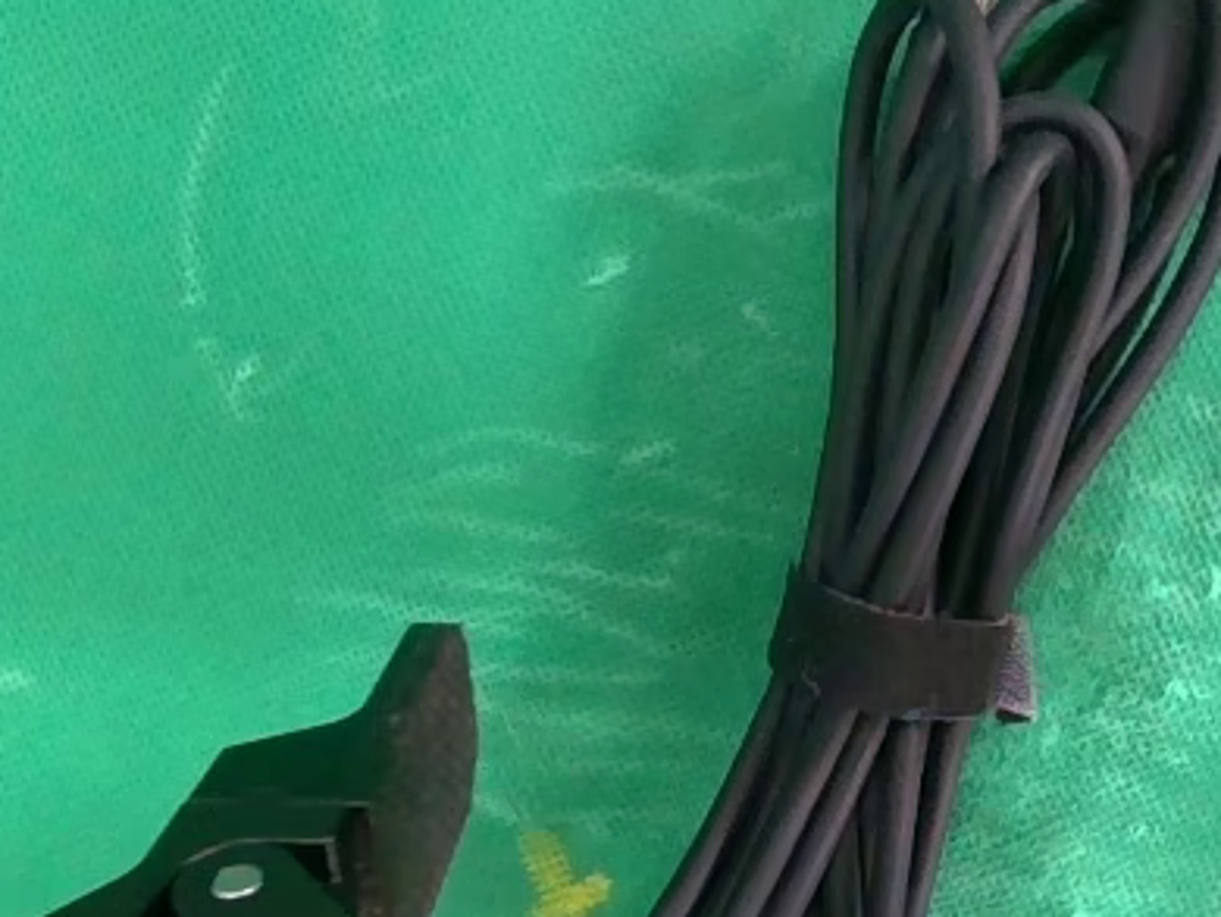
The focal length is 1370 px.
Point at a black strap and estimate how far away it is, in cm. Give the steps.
Pixel: (909, 668)
Opposite edges: (894, 717), (915, 619)
Apparent span = √((915 - 894)² + (717 - 619)²) = 100 px
Actual span ≈ 1.1 cm
Depth = focal length · actual span / apparent span = 1370 · 1.1 / 100 = 15.1 cm
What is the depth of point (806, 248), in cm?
16.8
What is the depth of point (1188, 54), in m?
0.15
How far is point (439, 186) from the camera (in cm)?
16.7
